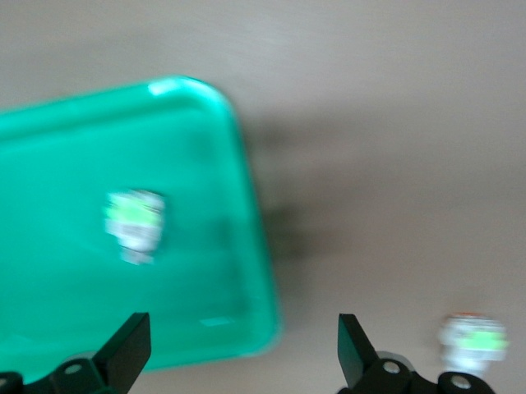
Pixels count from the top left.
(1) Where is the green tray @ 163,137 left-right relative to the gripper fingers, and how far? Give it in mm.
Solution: 78 mm to the left
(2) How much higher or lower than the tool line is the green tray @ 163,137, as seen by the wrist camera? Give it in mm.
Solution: 107 mm up
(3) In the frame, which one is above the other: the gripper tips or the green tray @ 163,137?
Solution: the green tray @ 163,137
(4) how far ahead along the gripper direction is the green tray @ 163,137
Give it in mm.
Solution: ~120 mm
